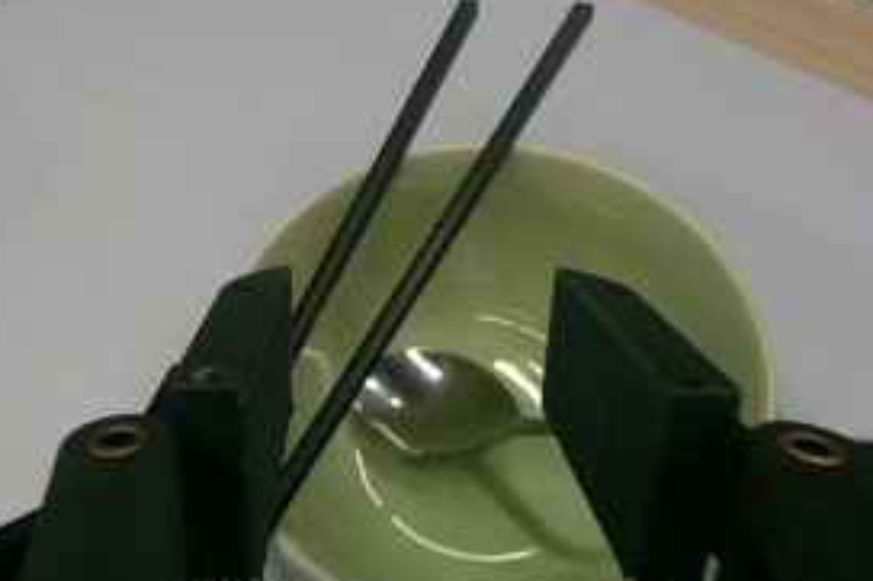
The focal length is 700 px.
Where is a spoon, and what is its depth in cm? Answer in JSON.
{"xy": [434, 409], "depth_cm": 19.9}
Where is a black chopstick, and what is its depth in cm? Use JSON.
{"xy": [492, 149], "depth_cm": 19.0}
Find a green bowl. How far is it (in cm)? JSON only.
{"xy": [454, 547], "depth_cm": 18.7}
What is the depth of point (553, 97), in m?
0.299
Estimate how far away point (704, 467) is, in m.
0.071
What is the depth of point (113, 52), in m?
0.351
